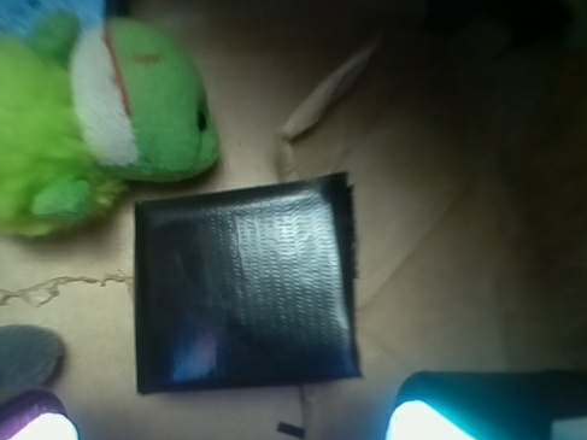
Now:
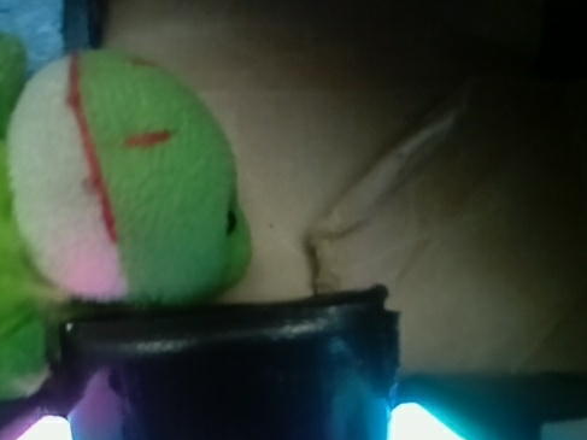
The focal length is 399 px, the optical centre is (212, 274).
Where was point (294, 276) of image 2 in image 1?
[257, 177]
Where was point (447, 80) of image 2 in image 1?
[361, 40]
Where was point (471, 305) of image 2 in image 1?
[388, 191]
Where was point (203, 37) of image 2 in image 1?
[192, 25]
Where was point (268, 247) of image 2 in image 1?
[236, 154]
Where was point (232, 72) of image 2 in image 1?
[211, 45]
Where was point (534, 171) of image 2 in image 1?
[432, 96]
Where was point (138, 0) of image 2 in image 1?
[150, 5]
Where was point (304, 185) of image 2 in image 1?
[260, 113]
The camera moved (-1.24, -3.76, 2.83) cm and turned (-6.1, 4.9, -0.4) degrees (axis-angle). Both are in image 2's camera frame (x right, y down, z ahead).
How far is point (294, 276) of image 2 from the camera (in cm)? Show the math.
Match in image 1: (257, 177)
Lens distortion: small
With the camera's turn undone = (257, 177) rotated by (6.1, -4.9, 0.4) degrees = (224, 132)
Disparity in y = 132 - 276 = -144 px
Pixels from centre = 132 - 274 = -142 px
Depth = (focal length * move down - pixels from centre * move ahead) / disparity = (399 * (-3.76) - (-142) * 2.83) / (-144) = (-1500.24 - (-401.86)) / (-144) = -1098.38 / (-144) = 7.6 cm
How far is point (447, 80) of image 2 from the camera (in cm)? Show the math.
Match in image 1: (361, 40)
Lens distortion: too large to triangulate
Estimated depth ≈ 7.2 cm
